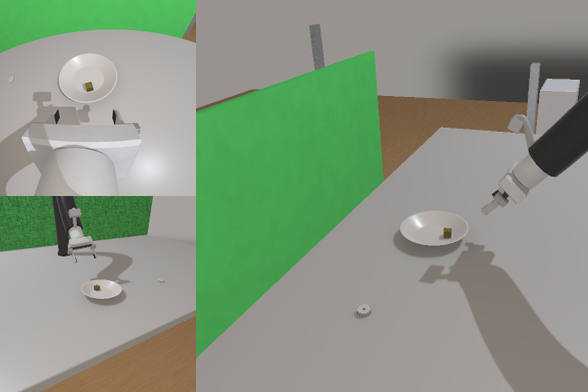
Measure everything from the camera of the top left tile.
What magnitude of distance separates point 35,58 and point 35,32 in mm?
452

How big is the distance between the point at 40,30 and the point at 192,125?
936mm

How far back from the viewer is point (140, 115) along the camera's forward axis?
25.4 cm

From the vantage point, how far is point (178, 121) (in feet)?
0.80

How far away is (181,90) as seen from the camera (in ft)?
0.91

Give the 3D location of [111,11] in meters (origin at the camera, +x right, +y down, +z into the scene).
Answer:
(0.087, -0.521, 0.513)

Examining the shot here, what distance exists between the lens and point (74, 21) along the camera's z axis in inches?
22.12

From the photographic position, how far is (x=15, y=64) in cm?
33.1

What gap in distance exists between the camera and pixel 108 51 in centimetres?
33.1

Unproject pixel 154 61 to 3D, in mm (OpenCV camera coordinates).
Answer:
(190, -121, 317)

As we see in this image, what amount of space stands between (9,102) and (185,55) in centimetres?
70.8

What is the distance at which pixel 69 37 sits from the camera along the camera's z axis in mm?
367

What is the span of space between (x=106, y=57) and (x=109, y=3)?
0.44m

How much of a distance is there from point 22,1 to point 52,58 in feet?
1.66

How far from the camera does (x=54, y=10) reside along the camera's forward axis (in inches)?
17.92

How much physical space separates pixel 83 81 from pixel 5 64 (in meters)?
0.38

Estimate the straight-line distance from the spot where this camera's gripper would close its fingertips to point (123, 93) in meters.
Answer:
0.15

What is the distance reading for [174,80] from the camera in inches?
11.42

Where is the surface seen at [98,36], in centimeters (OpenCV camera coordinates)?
(0.3, -23.4, 36.4)
